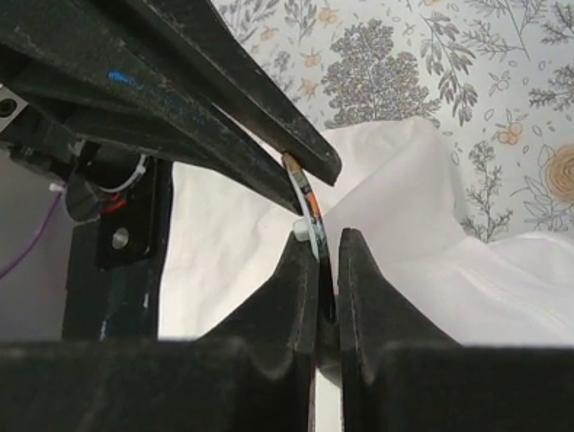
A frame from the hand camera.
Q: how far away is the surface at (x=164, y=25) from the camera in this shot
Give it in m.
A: It's about 0.116 m away.
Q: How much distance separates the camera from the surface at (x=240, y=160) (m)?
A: Maybe 0.127 m.
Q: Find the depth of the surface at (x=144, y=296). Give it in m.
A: I'd estimate 0.515 m.
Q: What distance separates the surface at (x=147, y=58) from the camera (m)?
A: 0.118 m or so.
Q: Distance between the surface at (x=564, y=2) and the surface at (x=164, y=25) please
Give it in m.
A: About 0.362 m apart.
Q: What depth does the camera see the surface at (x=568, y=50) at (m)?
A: Approximately 0.366 m.
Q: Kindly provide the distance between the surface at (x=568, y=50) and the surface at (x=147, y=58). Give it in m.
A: My estimate is 0.342 m.
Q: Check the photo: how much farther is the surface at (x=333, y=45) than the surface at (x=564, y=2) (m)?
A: That's about 0.107 m.
